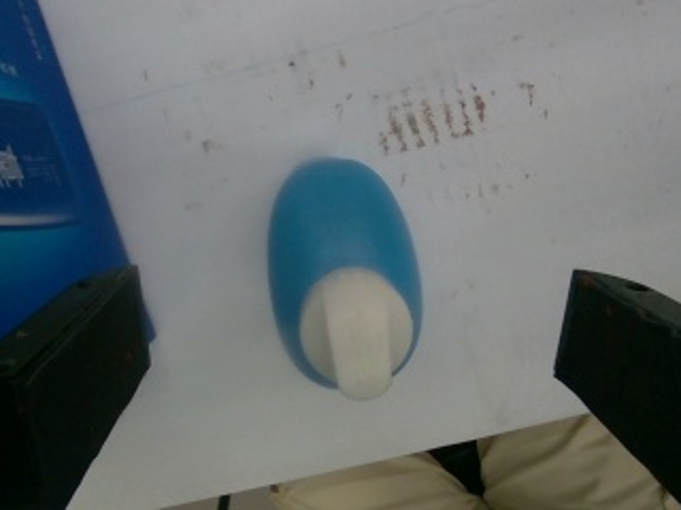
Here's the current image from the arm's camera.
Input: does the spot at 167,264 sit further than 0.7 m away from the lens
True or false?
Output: False
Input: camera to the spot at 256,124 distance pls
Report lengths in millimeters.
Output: 304 mm
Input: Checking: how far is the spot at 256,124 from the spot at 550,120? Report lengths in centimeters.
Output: 19.9 cm
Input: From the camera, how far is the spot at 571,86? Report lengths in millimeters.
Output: 321 mm
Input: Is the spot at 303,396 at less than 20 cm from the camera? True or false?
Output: False
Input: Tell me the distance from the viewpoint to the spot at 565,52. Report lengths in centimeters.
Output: 31.6 cm
